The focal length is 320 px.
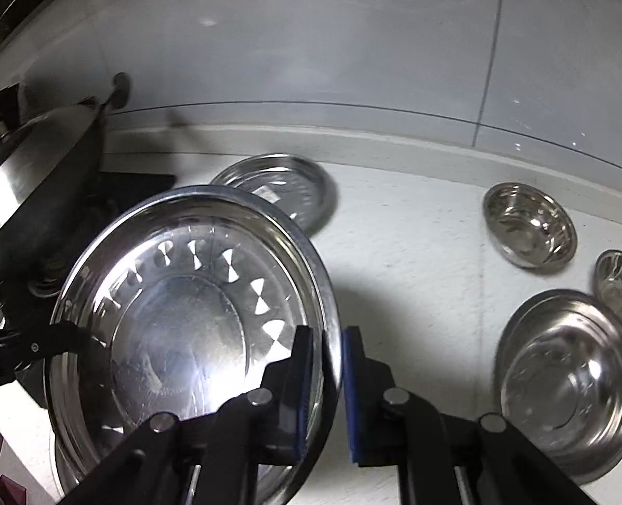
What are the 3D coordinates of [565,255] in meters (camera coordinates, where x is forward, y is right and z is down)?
(0.299, 0.310, 0.005)

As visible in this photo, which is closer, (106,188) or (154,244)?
(154,244)

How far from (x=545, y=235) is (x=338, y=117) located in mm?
321

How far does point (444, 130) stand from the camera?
346 millimetres

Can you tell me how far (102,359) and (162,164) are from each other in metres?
0.433

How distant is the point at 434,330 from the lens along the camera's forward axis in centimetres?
28.7

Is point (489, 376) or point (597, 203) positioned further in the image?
point (597, 203)

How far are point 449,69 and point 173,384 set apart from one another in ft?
1.237

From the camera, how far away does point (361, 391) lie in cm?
8.2

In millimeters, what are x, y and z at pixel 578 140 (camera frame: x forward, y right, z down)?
(278, 335, -143)

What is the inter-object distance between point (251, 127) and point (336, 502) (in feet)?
1.470

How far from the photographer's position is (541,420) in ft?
0.688

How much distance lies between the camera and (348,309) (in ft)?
1.015

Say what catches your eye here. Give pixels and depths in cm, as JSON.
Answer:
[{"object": "tiled wall", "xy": [385, 31], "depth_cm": 27.7}]

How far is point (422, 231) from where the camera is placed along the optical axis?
36.8 centimetres

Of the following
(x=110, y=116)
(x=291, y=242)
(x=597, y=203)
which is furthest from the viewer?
(x=110, y=116)

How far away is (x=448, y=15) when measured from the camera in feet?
0.789

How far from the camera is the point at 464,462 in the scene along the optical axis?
60 mm
